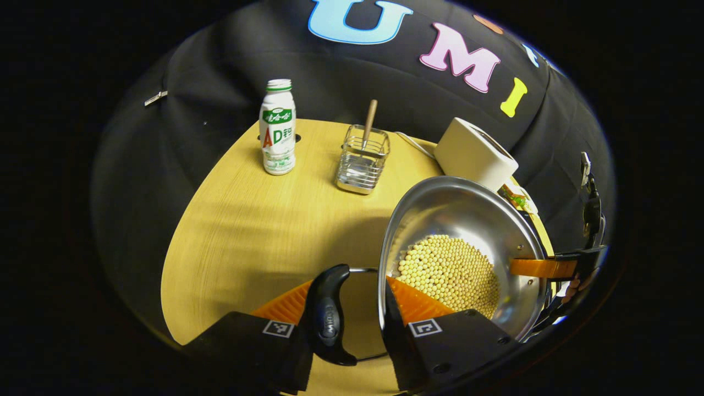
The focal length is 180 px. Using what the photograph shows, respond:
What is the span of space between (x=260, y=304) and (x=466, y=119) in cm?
96.2

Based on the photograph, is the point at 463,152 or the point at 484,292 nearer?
the point at 484,292

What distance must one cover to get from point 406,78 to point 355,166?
1.641 feet

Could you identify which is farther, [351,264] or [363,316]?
[351,264]

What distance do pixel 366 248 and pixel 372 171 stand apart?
14.4 cm

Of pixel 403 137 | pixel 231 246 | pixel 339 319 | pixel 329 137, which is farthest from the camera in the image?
pixel 403 137

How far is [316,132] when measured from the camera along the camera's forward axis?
460 millimetres

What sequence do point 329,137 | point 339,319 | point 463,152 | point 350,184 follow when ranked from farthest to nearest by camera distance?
point 329,137 > point 463,152 > point 350,184 > point 339,319

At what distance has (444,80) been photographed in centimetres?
45.7

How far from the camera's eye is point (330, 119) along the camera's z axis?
599 millimetres

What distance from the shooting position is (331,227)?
0.272 meters

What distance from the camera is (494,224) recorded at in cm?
21.0

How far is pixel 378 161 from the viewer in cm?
27.5

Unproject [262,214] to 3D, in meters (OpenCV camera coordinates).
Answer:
(-0.147, 0.023, 0.254)

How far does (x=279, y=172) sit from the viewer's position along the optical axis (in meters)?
0.308

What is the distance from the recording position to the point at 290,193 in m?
0.297

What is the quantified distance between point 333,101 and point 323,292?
0.645m

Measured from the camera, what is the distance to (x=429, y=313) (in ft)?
0.248

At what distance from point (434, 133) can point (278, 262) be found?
79.7 cm

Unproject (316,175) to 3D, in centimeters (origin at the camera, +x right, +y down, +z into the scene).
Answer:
(-7.7, -5.8, 34.2)

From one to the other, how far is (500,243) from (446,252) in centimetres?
11.0

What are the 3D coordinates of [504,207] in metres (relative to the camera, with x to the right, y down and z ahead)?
(0.222, 0.009, 0.197)

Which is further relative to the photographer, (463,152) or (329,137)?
(329,137)
